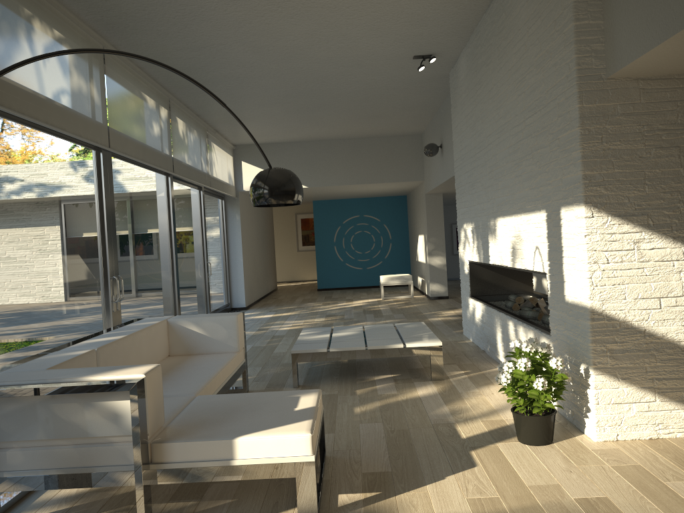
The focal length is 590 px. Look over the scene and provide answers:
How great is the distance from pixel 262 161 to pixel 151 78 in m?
4.55

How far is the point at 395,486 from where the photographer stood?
277 centimetres

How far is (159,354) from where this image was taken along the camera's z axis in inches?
167

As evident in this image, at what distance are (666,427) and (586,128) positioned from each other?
1668 millimetres

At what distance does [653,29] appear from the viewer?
267 centimetres

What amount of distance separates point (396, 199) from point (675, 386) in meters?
11.3

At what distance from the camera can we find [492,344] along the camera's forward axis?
546cm

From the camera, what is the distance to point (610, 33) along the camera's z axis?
3094 millimetres

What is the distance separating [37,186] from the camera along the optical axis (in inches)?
161

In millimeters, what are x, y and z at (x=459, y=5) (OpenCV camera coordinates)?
(967, -2007, 4887)

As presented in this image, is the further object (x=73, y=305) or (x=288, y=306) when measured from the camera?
(x=288, y=306)

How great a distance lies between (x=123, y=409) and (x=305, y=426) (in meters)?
0.77

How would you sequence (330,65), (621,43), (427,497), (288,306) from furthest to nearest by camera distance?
(288,306) → (330,65) → (621,43) → (427,497)

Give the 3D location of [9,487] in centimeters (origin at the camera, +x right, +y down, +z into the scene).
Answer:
(-139, 100, 248)

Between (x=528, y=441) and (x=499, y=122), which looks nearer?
(x=528, y=441)

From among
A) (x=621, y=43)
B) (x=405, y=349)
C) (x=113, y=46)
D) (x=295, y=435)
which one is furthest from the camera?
(x=113, y=46)

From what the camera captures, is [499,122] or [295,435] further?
[499,122]

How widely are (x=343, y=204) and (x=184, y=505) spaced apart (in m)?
11.9

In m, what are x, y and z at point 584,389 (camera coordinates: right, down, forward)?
(1.35, 0.78, 3.30)

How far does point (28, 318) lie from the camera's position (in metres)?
3.88

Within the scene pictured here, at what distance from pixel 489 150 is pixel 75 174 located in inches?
136

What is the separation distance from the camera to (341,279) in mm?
14372

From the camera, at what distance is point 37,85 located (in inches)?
159
